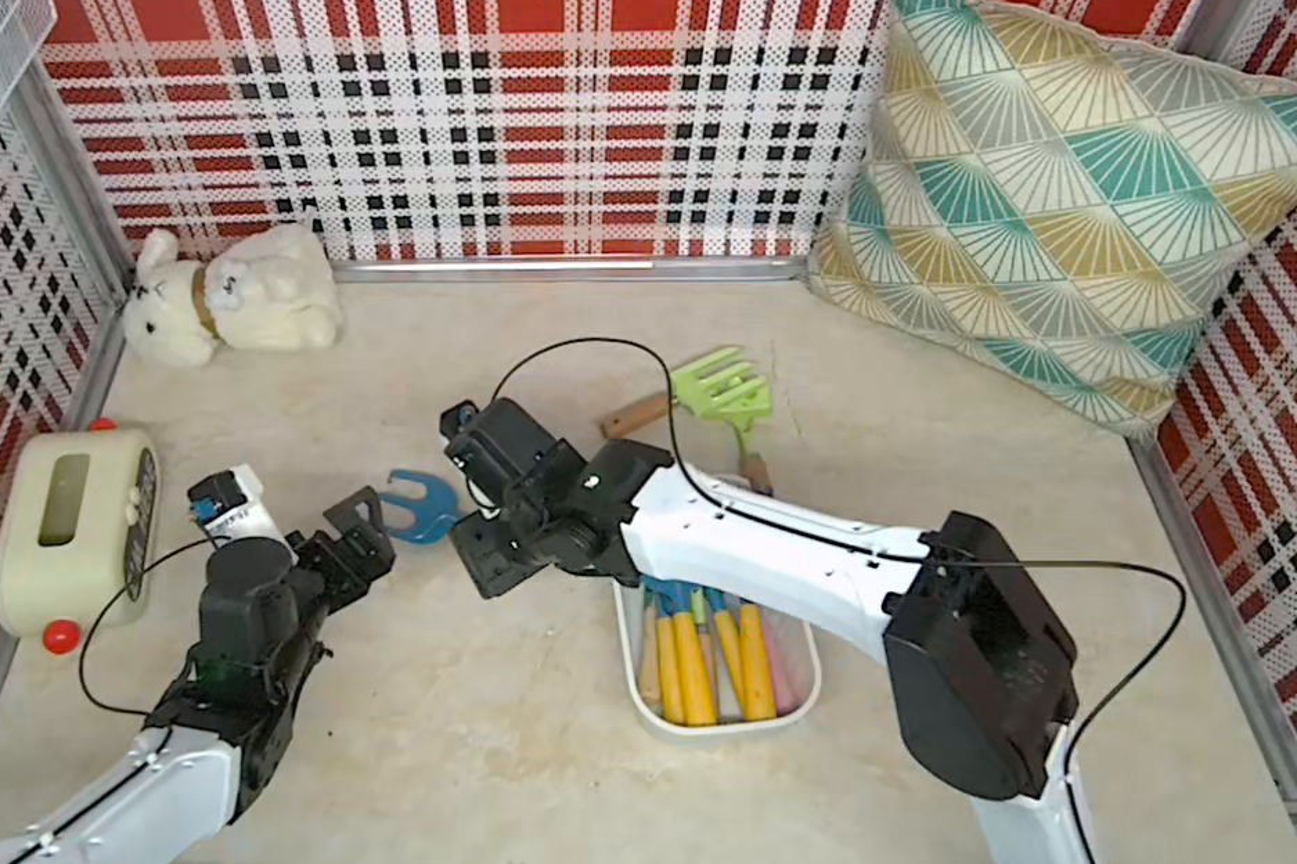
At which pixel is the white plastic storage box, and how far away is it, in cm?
(701, 662), 87.4 cm
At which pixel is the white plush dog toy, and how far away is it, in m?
(277, 288), 1.067 m
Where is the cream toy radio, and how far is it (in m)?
(74, 547), 0.888 m
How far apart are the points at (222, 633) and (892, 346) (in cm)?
81.3
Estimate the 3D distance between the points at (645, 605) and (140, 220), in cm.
77.4
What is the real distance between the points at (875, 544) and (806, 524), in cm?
4.6
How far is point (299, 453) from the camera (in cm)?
108.3
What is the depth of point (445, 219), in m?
1.258
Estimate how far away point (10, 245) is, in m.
1.057
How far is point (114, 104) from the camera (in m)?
1.105
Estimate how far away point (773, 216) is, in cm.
126.2
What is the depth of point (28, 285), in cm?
109.4
